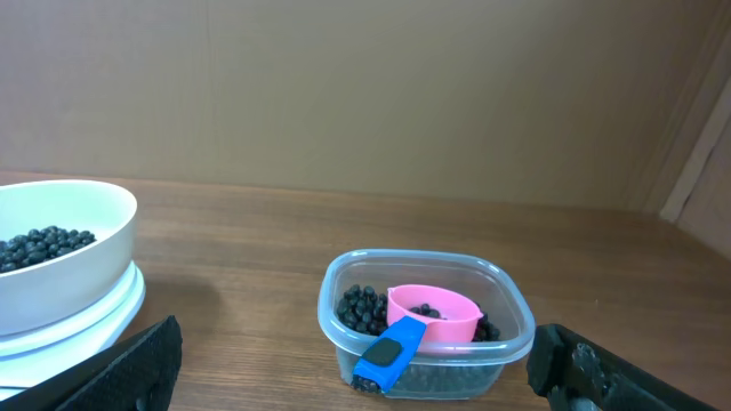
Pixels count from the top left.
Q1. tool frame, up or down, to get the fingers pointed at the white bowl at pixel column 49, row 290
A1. down

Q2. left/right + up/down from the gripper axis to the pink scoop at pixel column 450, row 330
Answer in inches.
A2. 2.5 inches right and 4.7 inches down

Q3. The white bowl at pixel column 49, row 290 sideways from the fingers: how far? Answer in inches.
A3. 8.6 inches left

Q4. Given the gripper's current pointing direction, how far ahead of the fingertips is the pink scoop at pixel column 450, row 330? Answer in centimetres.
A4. 13.1 centimetres

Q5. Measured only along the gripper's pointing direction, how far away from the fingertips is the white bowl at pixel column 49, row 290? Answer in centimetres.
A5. 13.4 centimetres

